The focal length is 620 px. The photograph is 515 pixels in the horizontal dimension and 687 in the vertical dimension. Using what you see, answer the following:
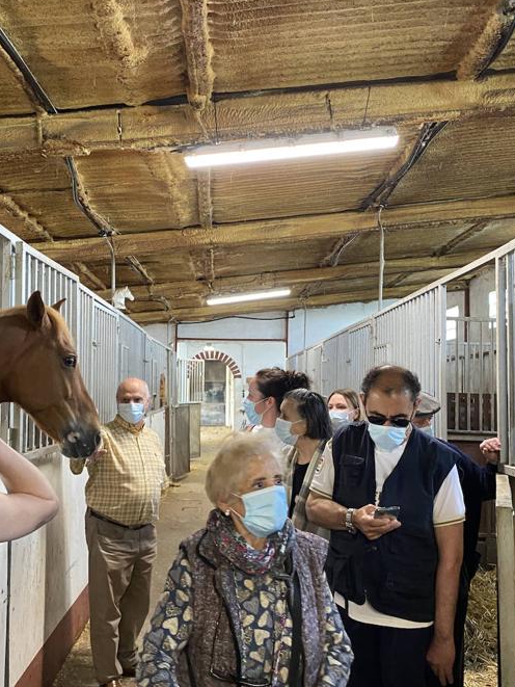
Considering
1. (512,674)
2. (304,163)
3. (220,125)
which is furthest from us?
(304,163)

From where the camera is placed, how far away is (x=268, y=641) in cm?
139

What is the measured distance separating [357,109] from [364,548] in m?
2.68

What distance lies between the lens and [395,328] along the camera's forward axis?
4994mm

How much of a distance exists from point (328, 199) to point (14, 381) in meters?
4.59

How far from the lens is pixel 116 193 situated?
5.31 metres

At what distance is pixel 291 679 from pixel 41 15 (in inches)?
111

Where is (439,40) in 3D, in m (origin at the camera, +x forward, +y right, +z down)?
(3.36, 0.96, -1.60)

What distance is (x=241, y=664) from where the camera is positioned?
1360 millimetres

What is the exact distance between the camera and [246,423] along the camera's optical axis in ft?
15.0

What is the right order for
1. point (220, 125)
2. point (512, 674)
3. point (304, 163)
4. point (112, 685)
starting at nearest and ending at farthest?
point (512, 674), point (112, 685), point (220, 125), point (304, 163)

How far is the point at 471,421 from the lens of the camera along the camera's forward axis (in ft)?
18.0

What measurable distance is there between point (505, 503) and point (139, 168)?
3.73 m

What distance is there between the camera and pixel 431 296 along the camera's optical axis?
4112mm

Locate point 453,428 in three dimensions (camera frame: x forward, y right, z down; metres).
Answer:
(5.26, 1.63, 0.71)

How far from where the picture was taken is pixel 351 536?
7.05 ft

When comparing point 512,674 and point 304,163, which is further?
point 304,163

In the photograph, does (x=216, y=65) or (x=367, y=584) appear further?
(x=216, y=65)

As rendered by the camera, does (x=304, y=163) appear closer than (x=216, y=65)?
No

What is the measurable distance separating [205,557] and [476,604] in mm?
3379

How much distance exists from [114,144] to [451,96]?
2044 millimetres

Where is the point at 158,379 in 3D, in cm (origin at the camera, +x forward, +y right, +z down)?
(904, -145, 53)

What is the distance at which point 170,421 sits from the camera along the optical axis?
962cm
